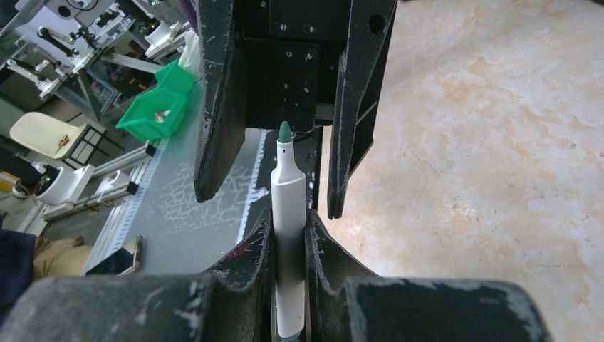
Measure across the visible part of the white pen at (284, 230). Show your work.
Actual size ~ 1.0 cm
Endpoints: (274, 231), (302, 230)
Apparent size = sqrt((302 - 274)**2 + (231 - 230)**2) = 28 px
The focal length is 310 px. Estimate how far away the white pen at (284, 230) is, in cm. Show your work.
Distance from the camera = focal length * actual size / apparent size = 310 * 1.0 / 28 = 11.1 cm
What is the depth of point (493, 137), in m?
0.354
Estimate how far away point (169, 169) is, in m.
0.727
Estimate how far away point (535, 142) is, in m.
0.325
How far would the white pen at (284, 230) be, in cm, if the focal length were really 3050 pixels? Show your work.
Distance from the camera = focal length * actual size / apparent size = 3050 * 1.0 / 28 = 108.9 cm
